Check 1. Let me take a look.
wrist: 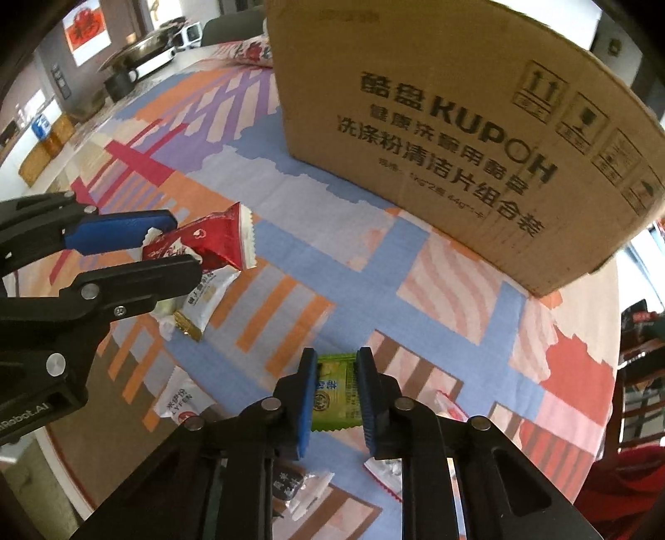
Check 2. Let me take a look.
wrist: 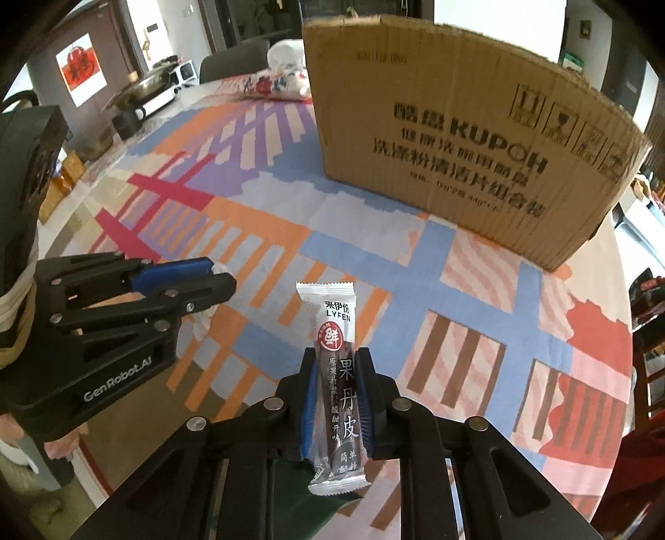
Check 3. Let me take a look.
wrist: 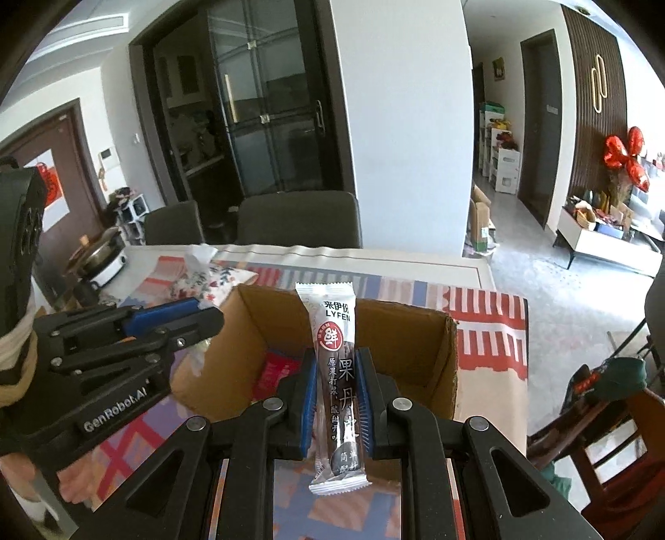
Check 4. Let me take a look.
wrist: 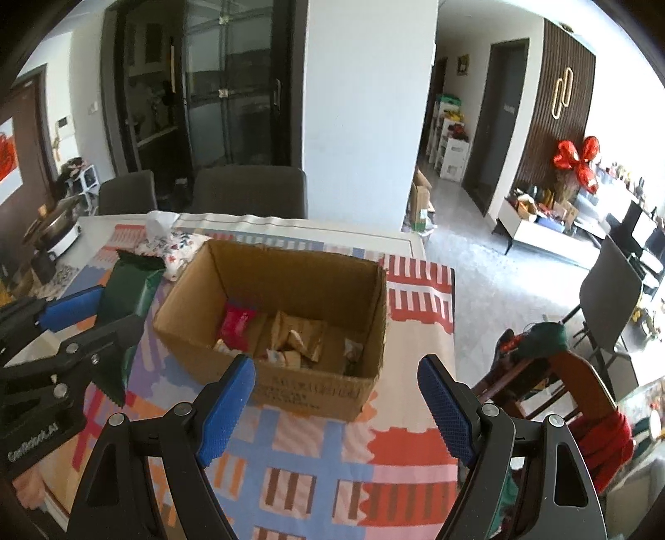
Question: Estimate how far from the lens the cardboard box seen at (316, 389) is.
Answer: 21.9 centimetres.

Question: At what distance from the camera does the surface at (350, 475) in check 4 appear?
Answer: 25.0 centimetres.

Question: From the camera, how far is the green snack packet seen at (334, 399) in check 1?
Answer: 10.4 centimetres.

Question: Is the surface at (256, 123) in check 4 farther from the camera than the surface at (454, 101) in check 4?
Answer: No.

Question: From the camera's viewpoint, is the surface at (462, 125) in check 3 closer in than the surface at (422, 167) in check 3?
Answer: Yes.

